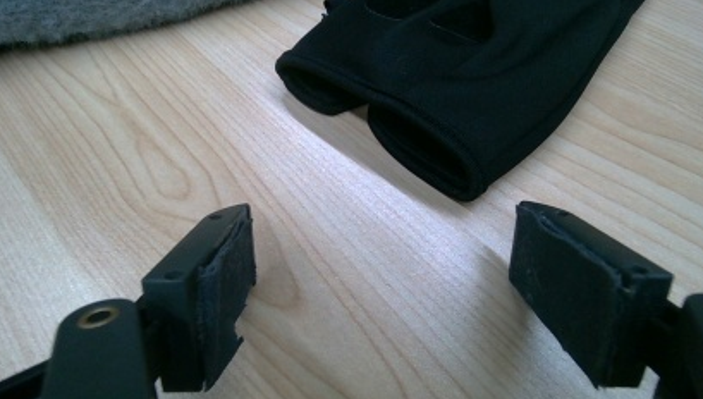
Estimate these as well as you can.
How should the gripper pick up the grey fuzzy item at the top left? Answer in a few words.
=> Pinch its edge gently and lift slowly.
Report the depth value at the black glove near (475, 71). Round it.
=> 0.12 meters.
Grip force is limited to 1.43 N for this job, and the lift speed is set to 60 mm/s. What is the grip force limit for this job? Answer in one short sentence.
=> The grip force limit is 1.43 N.
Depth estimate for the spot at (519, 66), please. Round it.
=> 0.12 meters.
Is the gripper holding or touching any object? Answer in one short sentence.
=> The gripper's jaws are open and it isn't holding anything.
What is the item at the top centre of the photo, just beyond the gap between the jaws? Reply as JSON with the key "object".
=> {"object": "black fabric item with open ends, like a fingerless glove"}
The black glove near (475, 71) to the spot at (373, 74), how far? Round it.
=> 0.03 meters.
